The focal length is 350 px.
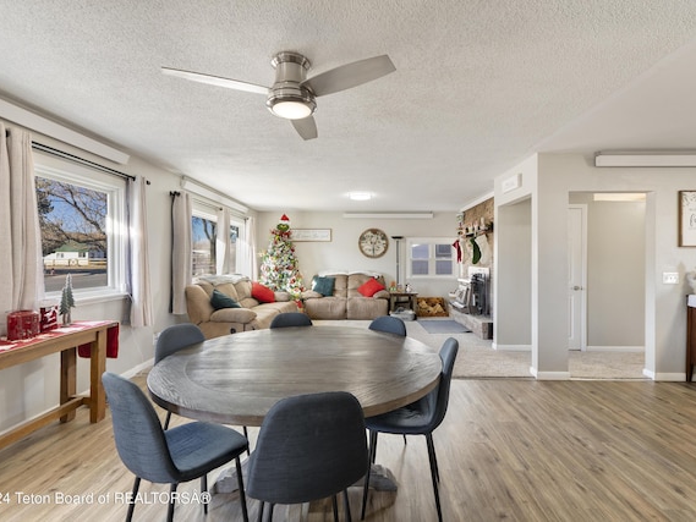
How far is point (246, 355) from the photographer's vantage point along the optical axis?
195 centimetres

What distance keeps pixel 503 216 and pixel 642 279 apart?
2.02 m

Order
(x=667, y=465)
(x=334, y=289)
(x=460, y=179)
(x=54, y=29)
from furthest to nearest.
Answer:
(x=334, y=289)
(x=460, y=179)
(x=667, y=465)
(x=54, y=29)

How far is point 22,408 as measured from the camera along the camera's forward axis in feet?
8.55

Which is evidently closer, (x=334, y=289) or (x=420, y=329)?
(x=420, y=329)

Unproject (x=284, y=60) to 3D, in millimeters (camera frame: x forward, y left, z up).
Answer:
(1879, 336, 1069)

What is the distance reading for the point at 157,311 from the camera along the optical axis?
432 centimetres

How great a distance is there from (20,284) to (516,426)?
368 centimetres

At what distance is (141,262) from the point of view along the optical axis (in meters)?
3.70

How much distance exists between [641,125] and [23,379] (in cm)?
518

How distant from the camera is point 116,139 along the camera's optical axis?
133 inches

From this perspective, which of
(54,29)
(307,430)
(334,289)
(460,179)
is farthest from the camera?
(334,289)

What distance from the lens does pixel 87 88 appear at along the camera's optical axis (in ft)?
7.72

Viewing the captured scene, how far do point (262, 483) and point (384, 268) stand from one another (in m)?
7.16

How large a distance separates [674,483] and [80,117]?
15.7ft

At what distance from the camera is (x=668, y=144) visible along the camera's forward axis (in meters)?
3.30

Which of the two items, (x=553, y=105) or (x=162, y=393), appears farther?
(x=553, y=105)

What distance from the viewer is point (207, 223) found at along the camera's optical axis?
233 inches

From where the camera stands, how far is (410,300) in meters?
7.73

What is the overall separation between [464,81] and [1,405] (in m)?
3.73

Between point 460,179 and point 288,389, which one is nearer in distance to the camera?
point 288,389

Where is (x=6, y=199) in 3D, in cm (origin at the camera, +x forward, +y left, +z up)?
(236, 223, 40)

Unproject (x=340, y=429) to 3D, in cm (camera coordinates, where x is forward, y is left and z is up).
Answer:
(116, 2, -56)
